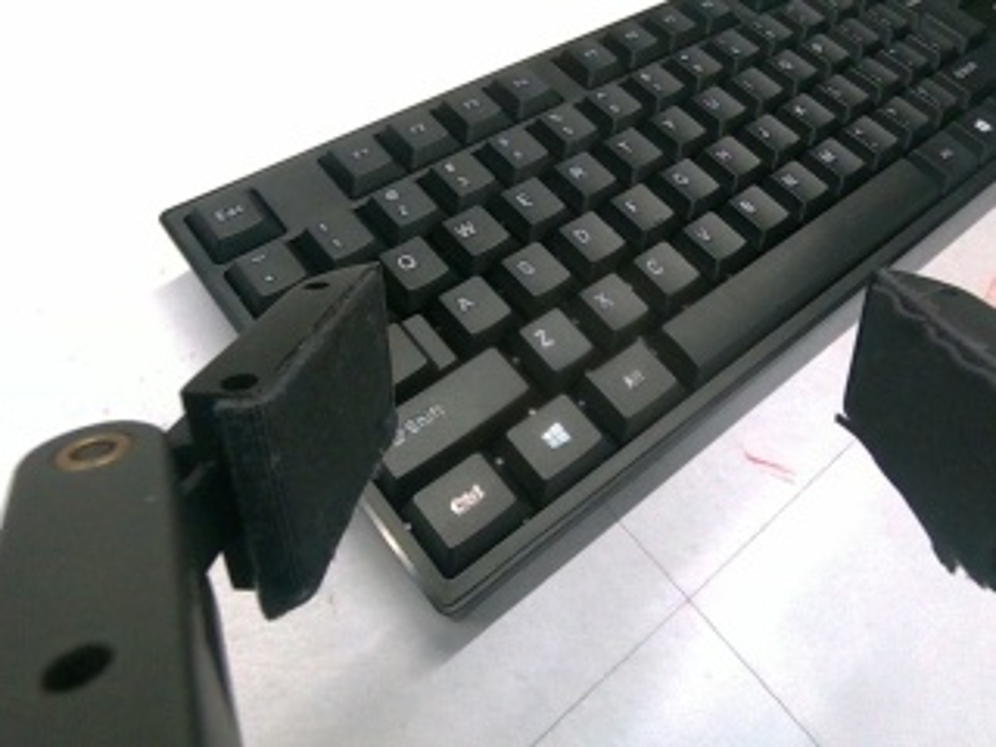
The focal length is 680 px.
**Question:** How wide is the space bar where the fingers would close on it (cm)? Reply in plain English.
**Answer:** Around 1.7cm across.

**Question:** how far is the space bar located at (711, 334) from the keyboard located at (624, 210) in real life
Give it in cm. Reply in plain English.
**Answer:** They're about 4.4cm apart.

**Question:** Work out how far the space bar is from the camera's viewpoint. Give it in cm. Reply in plain English.
**Answer:** Close to 16.7cm.

